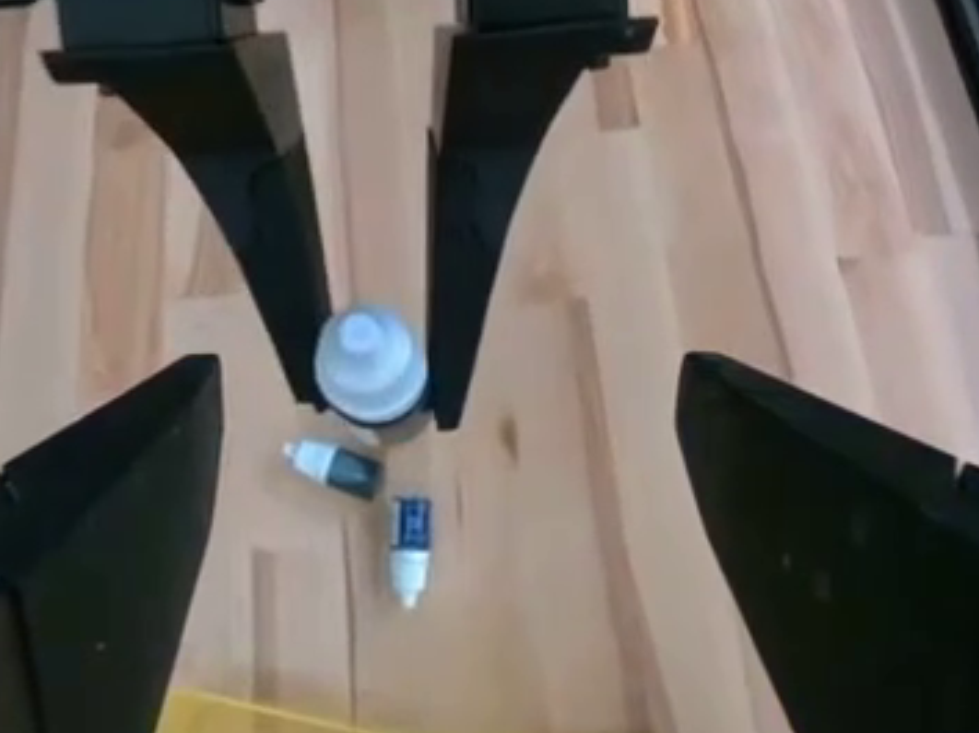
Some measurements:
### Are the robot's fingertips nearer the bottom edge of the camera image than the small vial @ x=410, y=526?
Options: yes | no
no

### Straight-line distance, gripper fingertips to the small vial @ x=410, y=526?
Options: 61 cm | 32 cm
32 cm

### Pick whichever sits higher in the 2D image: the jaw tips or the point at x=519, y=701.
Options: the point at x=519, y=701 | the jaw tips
the jaw tips

